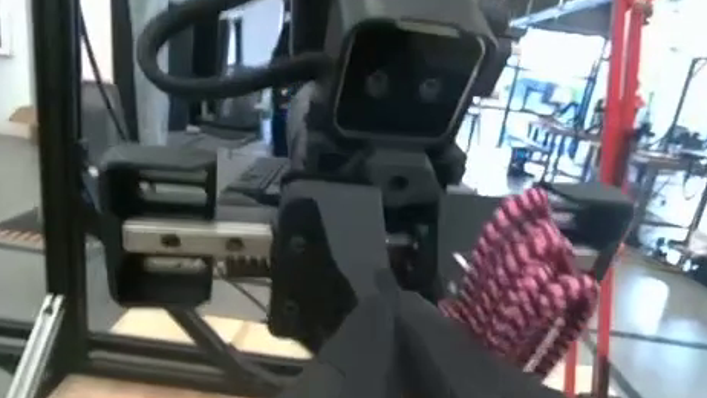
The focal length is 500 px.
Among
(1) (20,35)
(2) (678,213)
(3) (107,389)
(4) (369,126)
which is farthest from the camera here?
(1) (20,35)

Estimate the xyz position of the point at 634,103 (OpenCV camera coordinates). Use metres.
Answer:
(0.244, -0.083, 0.436)

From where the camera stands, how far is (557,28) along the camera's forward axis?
483.0cm

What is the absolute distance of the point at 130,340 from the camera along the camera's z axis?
26.00 inches

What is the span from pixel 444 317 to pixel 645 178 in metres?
5.43

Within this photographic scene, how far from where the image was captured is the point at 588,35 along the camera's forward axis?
4791mm

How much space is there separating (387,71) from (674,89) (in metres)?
5.48

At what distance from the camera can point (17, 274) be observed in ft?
8.33

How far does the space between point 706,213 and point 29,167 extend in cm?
595.4

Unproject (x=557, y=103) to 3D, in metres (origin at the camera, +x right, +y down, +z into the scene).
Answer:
(1.987, -0.924, 4.898)

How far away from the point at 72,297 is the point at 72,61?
0.27 m

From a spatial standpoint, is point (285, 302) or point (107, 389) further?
point (107, 389)

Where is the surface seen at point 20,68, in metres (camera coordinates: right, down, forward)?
(-3.453, -1.354, 5.164)

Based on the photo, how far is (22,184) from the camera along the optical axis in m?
3.94

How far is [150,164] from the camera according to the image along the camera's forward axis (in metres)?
0.16

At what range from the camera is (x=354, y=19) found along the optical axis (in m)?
0.16

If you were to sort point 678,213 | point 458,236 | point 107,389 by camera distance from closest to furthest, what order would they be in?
point 458,236
point 107,389
point 678,213

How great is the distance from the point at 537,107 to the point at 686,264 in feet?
6.27

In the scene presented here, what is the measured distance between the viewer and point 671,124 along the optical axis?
466.2cm

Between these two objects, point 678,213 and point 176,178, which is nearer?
point 176,178

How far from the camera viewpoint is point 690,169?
4384mm

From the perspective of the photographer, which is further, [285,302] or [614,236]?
[614,236]

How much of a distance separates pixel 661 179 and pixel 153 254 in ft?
17.60
